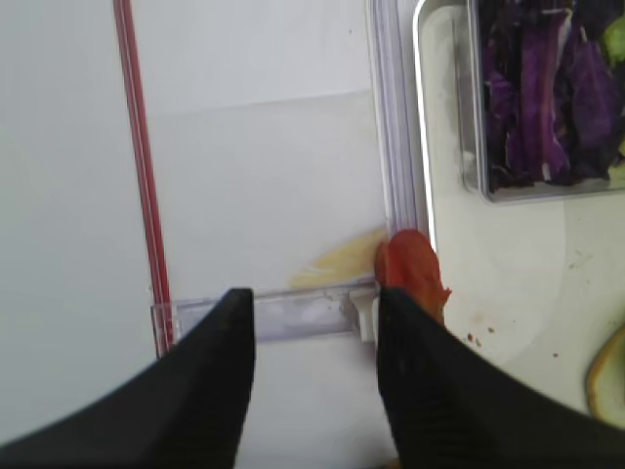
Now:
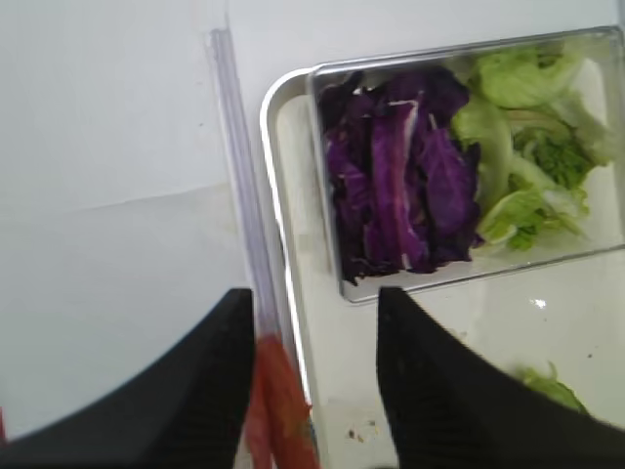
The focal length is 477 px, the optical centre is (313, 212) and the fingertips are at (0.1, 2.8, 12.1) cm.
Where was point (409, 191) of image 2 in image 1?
[556, 101]
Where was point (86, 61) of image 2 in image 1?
out of view
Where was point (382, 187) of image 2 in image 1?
[529, 95]
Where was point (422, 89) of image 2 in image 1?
[575, 0]
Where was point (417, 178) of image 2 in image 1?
[565, 89]
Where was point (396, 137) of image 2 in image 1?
[550, 43]
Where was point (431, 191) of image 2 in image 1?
[577, 104]
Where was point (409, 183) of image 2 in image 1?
[557, 93]
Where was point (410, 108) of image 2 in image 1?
[565, 16]
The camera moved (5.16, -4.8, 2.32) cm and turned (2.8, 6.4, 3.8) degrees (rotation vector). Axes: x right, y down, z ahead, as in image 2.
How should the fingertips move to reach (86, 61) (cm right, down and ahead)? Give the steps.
In image 1: out of view, so can't triangulate
Estimated depth ≈ 28.7 cm
Right of the camera ≈ -13.5 cm
Down from the camera ≈ -9.0 cm
Offset = (right, down, depth) - fingertips = (-13.5, -9.0, 28.7) - (0.1, 2.8, 12.1) = (-13.6, -11.8, 16.6) cm
Between the fingers? no
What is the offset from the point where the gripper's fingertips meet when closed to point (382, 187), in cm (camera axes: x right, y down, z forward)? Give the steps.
In image 1: (529, 95)
Lens distortion: small
Without the rotation = (529, 95) rotated by (-2.8, -6.4, -3.8) degrees = (459, 112)
Disparity in x = 459 - 382 = 77 px
Pixels from centre = 459 - 313 = 146 px
Depth = (focal length * move right - pixels from centre * move ahead) / disparity = (477 * 5.16 - 146 * 2.32) / 77 = (2461.32 - 338.72) / 77 = 2122.6 / 77 = 27.6 cm
Right of the camera = (x - centre x) * depth / focal length = (382 - 313) * 27.6 / 477 = 4.0 cm
Down from the camera = (y - centre y) * depth / focal length = (187 - 212) * 27.6 / 477 = -1.4 cm
Offset = (right, down, depth) - fingertips = (4.0, -1.4, 27.6) - (0.1, 2.8, 12.1) = (3.9, -4.2, 15.5) cm
Between the fingers? no
